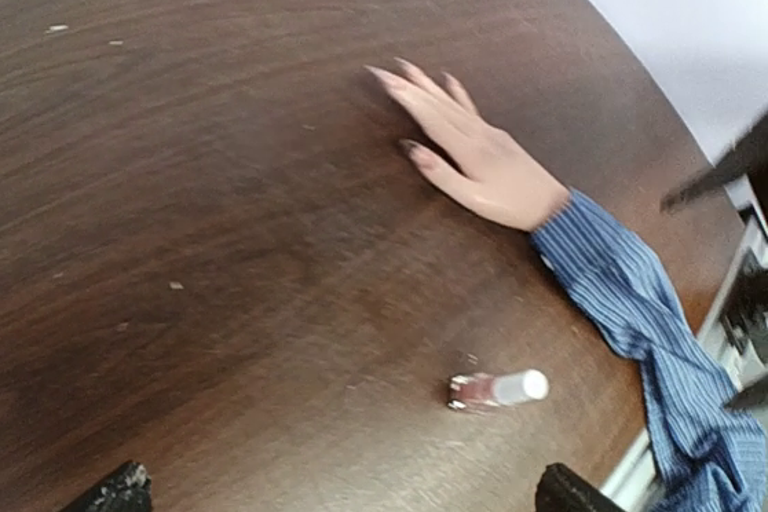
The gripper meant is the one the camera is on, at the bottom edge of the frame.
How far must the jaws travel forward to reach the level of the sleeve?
21.1 cm

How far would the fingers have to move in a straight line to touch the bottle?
17.8 cm

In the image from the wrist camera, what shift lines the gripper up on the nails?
4.9 cm to the right / 1.8 cm up

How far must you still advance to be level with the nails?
28.8 cm

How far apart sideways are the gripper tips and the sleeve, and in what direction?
22.0 cm to the right

